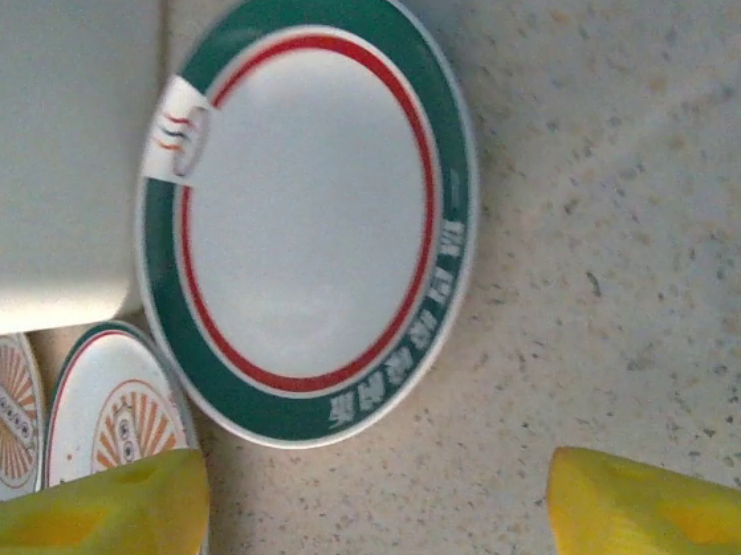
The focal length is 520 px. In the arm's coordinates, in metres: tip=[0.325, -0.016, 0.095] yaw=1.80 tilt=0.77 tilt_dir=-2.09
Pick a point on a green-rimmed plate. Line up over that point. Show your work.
Green-rimmed plate: pixel (308, 212)
Spot straight below the gripper: (532, 400)
Error right in the image ≈ -0.088 m
Error up in the image ≈ 0.068 m
Image right, in the arm's axes = (cos(yaw), sin(yaw)) = (cos(1.80), sin(1.80)) = (-0.227, 0.974)
Image up, in the arm's axes = (-sin(yaw), cos(yaw)) = (-0.974, -0.227)
Move = error right · image right + error up · image up = -0.088 · (-0.227, 0.974) + 0.068 · (-0.974, -0.227) = (-0.046, -0.101) m
Target = tip + move = (0.325, -0.016) + (-0.046, -0.101) = (0.279, -0.117) m
Length of the move = √((-0.046)² + (-0.101)²) = 0.111 m
Lined up before the move (within 0.02 m)? 0.111 ≥ 0.02, so no
